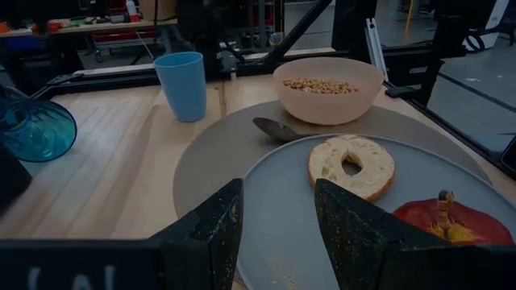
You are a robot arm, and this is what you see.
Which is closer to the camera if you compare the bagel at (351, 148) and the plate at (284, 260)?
the plate
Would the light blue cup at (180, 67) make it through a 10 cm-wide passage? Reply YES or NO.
YES
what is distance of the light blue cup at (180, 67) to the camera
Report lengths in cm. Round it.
39 cm
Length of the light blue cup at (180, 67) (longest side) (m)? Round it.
0.12 m
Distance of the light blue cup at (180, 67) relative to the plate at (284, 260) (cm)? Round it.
31 cm
